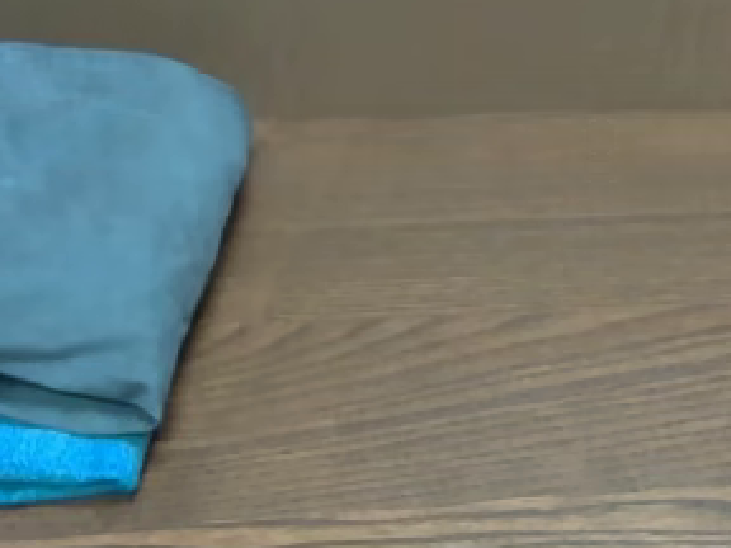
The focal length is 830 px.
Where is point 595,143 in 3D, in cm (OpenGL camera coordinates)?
(15.8, 9.0, -55.7)

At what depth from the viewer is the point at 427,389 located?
1.172ft

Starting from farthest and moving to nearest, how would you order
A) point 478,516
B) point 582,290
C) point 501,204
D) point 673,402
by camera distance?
point 501,204 → point 582,290 → point 673,402 → point 478,516

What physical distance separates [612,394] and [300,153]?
29.2cm

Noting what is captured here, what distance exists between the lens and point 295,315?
1.340 ft

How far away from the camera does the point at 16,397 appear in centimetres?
32.1

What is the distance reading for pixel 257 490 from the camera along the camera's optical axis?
317mm

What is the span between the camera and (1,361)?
1.031ft

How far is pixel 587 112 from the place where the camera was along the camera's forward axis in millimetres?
598

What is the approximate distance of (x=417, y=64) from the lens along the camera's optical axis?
0.591m

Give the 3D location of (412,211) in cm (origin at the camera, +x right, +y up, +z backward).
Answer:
(2.9, 3.6, -49.0)

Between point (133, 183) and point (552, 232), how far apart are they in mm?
221

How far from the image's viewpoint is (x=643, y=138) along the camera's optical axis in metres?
0.562

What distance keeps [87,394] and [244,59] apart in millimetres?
337

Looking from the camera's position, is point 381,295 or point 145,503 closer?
point 145,503

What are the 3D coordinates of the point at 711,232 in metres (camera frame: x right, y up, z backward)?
(0.200, 0.025, -0.455)

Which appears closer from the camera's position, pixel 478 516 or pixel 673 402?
pixel 478 516

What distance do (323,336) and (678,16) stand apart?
0.365 metres

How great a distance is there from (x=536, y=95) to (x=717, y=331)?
0.278 meters

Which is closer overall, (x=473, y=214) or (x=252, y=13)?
(x=473, y=214)

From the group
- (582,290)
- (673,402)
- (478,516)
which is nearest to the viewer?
(478,516)

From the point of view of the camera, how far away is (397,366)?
372 mm

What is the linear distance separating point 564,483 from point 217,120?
27.5 centimetres
